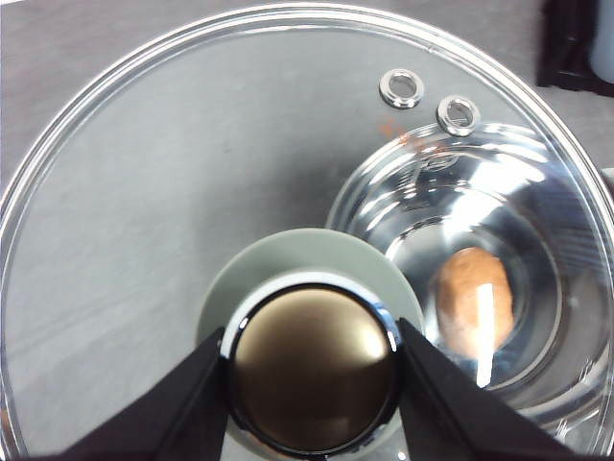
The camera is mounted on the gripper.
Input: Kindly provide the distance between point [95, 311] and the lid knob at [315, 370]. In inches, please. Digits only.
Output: 17.7
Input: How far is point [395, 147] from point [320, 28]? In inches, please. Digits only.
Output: 7.3
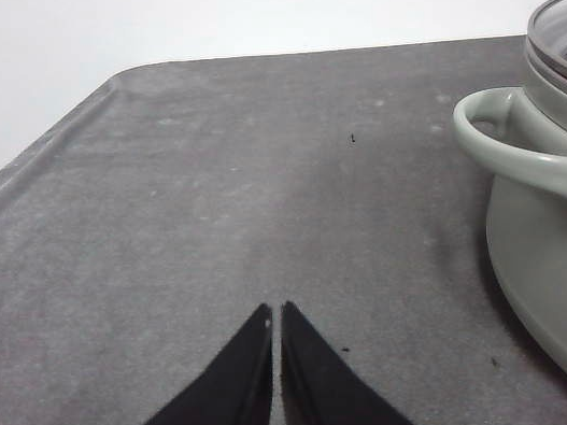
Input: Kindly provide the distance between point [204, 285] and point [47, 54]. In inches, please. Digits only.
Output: 24.2
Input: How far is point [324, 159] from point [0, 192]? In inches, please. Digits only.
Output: 11.9
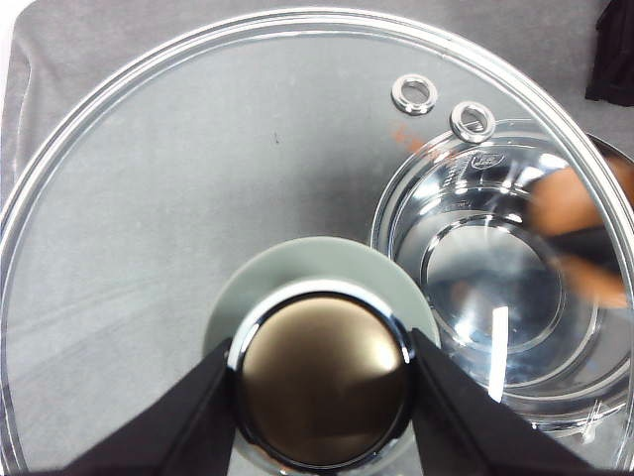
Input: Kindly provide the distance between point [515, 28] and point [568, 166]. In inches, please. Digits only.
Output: 20.0
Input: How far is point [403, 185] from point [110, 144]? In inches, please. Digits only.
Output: 15.8
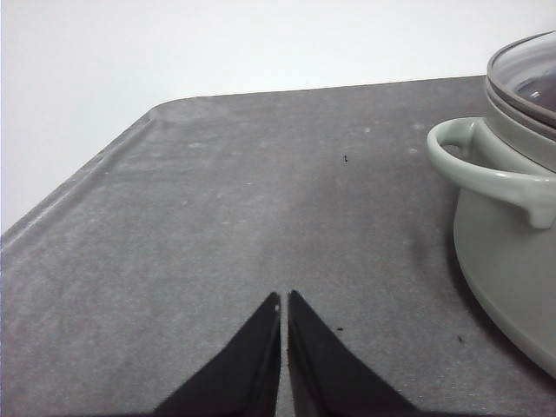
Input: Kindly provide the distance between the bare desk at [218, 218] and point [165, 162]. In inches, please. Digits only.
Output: 6.9
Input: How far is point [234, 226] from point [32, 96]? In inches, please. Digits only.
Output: 24.8
